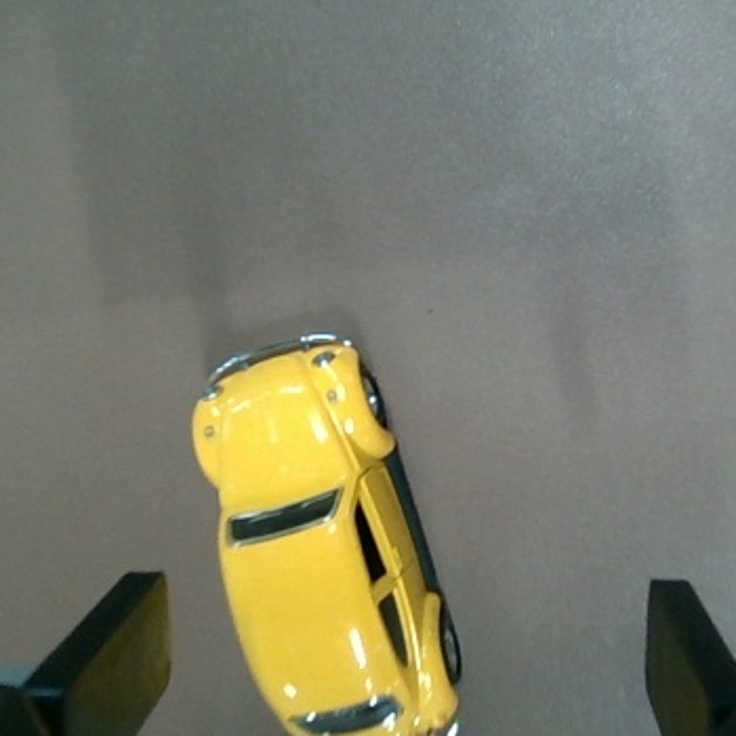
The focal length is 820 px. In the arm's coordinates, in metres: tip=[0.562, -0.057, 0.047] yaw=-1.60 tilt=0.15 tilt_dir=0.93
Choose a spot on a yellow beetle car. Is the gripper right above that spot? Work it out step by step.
Yellow beetle car: at (350, 642)
Going straight down, the gripper lands at: (448, 544)
Error right in the picture ≈ -0.019 m
Error up in the picture ≈ -0.013 m
Picture right, in the arm's axes = (cos(yaw), sin(yaw)) = (cos(-1.60), sin(-1.60)) = (-0.029, -1.000)
Picture up, in the arm's axes = (-sin(yaw), cos(yaw)) = (1.000, -0.029)
Move = error right · picture right + error up · picture up = -0.019 · (-0.029, -1.000) + (-0.013) · (1.000, -0.029) = (-0.012, 0.019) m
Target = tip + move = (0.562, -0.057) + (-0.012, 0.019) = (0.550, -0.038) m
Distance to move = √((-0.012)² + 0.019²) = 0.022 m
Lined up (within 0.02 m)? 0.022 ≥ 0.02, so no
